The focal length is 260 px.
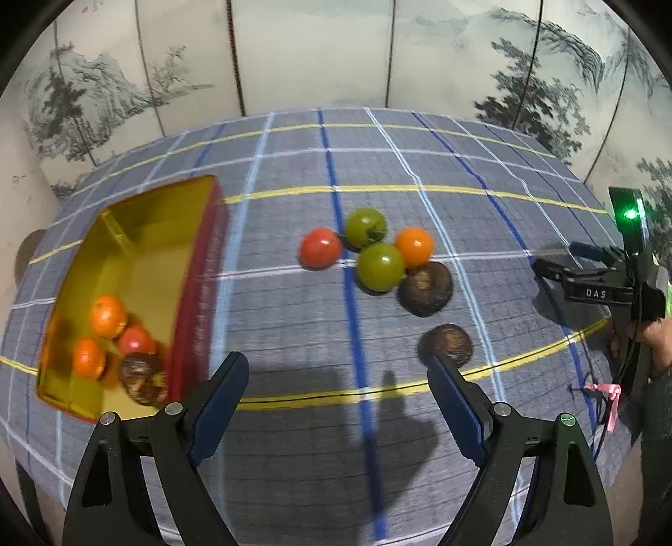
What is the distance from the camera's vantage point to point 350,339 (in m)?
0.18

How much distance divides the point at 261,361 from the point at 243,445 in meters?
0.06

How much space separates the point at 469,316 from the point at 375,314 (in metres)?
0.08

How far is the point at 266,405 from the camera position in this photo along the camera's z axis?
0.15 metres

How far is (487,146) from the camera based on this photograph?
0.40 metres

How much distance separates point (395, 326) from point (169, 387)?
0.510ft

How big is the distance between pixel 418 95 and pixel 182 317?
0.94 meters

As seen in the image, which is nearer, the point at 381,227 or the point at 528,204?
the point at 381,227

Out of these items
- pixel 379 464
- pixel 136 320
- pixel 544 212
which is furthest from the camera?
pixel 544 212

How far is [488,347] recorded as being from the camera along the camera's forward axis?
174 mm

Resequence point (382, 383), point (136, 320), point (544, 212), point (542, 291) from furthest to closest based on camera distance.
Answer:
point (544, 212) > point (542, 291) > point (136, 320) > point (382, 383)

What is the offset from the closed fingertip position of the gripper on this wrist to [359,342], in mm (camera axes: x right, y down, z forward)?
(17, 7, 48)

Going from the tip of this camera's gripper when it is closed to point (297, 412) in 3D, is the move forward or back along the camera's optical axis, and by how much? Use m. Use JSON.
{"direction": "forward", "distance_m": 0.019}

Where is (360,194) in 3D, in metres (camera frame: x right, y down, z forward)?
(0.026, -0.101, 0.275)

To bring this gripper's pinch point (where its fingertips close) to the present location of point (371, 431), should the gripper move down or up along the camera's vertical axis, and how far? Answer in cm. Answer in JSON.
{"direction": "down", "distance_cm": 5.8}

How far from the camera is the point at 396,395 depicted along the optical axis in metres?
0.16

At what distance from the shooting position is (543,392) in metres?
0.15

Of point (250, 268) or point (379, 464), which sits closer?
point (379, 464)

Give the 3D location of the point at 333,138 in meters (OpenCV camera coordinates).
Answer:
(-0.005, -0.235, 0.367)

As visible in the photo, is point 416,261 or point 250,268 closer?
point 416,261

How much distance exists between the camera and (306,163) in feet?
1.04

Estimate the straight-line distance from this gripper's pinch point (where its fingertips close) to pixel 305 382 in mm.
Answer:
48

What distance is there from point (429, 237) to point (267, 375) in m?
0.16

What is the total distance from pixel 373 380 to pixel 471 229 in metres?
0.19

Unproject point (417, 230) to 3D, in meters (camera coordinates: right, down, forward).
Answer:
(0.066, -0.044, 0.199)

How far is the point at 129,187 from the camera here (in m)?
0.32

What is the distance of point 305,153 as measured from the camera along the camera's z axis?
1.097 feet
